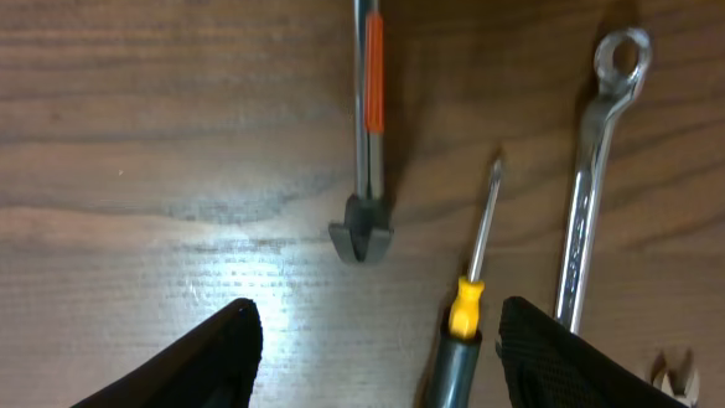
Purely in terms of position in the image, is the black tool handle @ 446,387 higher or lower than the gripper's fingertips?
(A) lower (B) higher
A
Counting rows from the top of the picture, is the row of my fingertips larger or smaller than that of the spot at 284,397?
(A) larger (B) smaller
B
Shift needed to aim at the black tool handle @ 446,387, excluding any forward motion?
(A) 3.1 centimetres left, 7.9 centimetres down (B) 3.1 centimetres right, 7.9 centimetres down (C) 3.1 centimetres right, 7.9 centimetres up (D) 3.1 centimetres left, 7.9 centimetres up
B
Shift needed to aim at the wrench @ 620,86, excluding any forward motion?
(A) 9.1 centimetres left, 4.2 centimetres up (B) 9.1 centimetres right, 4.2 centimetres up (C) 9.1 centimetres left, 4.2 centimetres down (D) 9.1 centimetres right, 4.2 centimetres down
B
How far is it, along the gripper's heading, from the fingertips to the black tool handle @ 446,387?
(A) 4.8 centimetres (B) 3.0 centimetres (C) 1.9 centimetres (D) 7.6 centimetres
A
